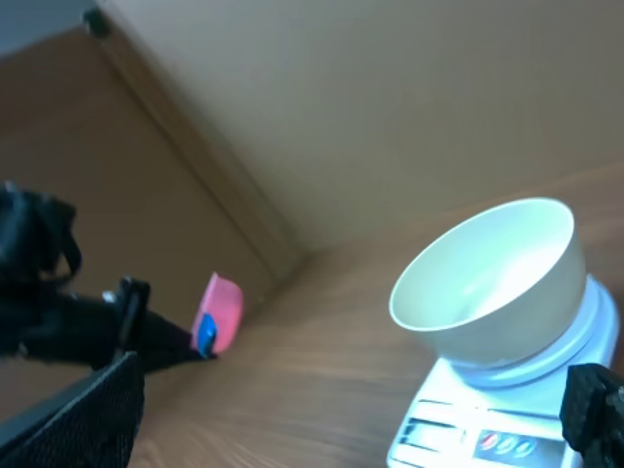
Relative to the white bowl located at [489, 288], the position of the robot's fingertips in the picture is lower.
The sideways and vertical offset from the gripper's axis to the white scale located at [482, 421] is 9.1 cm right and 20.5 cm down.
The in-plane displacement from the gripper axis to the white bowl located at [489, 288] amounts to 12.4 cm right and 17.1 cm down.
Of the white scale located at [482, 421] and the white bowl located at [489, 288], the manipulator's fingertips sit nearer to the white scale.
